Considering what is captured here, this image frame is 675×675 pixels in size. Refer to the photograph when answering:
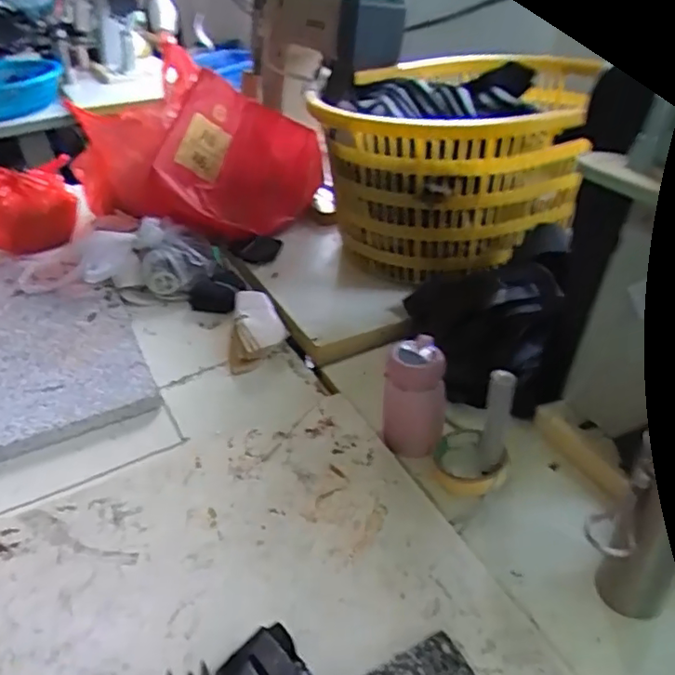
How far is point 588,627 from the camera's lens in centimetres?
55.7

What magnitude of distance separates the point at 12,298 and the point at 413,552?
87.9 centimetres

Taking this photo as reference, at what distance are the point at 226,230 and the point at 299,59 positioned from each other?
16.03 inches

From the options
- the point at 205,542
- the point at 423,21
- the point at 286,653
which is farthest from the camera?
the point at 423,21

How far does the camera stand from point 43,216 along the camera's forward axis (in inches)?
49.95

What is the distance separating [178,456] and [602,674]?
51.2cm

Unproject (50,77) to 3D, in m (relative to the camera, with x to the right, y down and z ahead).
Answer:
(-1.140, -1.033, 2.327)

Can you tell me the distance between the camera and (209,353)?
3.056 ft

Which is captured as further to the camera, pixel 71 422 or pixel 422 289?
pixel 422 289

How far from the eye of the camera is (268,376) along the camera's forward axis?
87.9 centimetres

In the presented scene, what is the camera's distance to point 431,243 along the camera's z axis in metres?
0.920

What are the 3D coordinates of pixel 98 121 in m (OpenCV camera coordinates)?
(-0.502, -0.453, 1.227)

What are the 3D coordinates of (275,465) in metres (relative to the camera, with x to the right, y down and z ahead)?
(-0.074, 0.152, 0.696)

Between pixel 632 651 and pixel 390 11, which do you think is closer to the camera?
pixel 632 651

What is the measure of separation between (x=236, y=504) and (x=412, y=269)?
19.55 inches

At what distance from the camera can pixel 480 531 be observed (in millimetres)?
618

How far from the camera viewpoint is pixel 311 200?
122.5 cm

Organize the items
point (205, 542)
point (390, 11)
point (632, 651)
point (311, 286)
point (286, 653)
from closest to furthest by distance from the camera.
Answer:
point (286, 653)
point (632, 651)
point (205, 542)
point (390, 11)
point (311, 286)

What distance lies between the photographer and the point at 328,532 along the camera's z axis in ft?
2.040

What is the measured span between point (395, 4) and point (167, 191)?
54.3cm

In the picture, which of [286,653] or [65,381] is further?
[65,381]

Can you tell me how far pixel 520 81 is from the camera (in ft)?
3.360

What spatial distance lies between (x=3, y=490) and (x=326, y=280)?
60.6 cm
